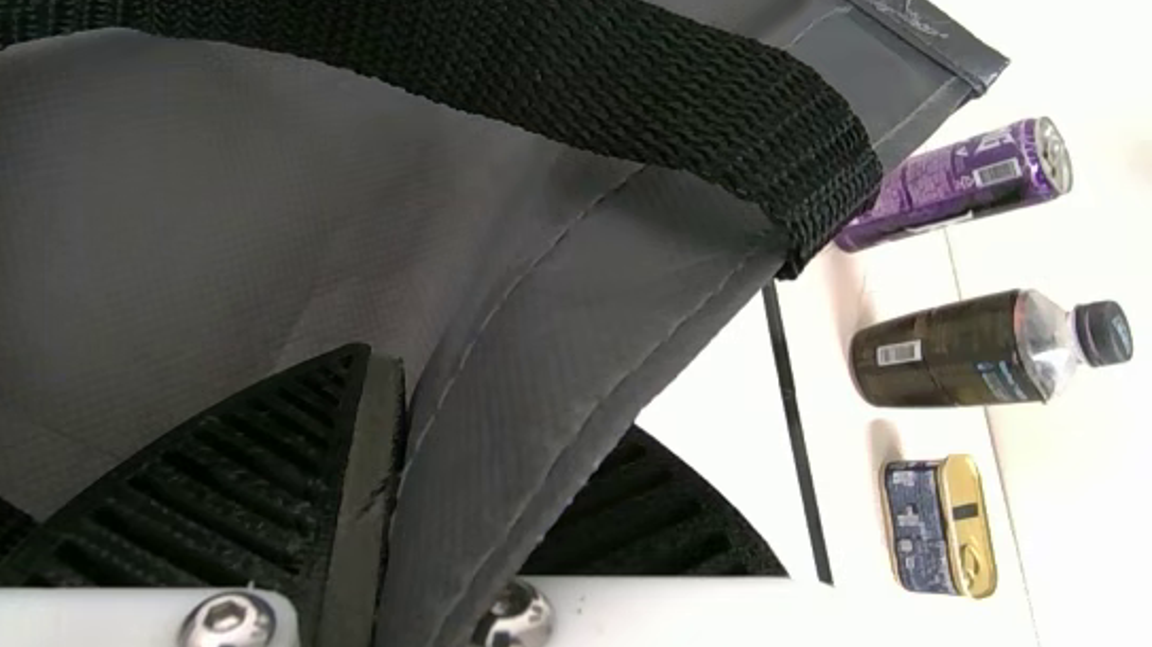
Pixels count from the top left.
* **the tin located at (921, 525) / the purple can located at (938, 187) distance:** 240 millimetres
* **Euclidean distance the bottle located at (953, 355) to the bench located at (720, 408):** 183 millimetres
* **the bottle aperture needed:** 73 millimetres
